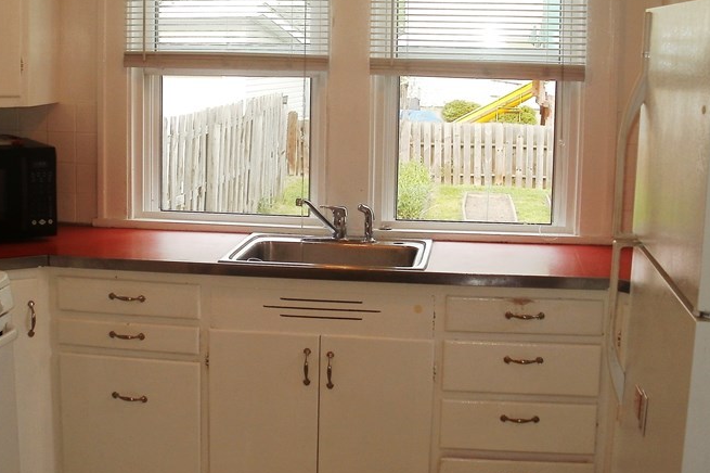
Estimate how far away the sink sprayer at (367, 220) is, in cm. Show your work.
Endpoints: (364, 204), (371, 241)
True size ~ 12.8 cm
Apparent size = sqrt((371 - 364)**2 + (241 - 204)**2) = 38 px
Focal length ~ 1150 px
Distance = focal length * true size / apparent size = 1150 * 12.8 / 38 = 387.4 cm
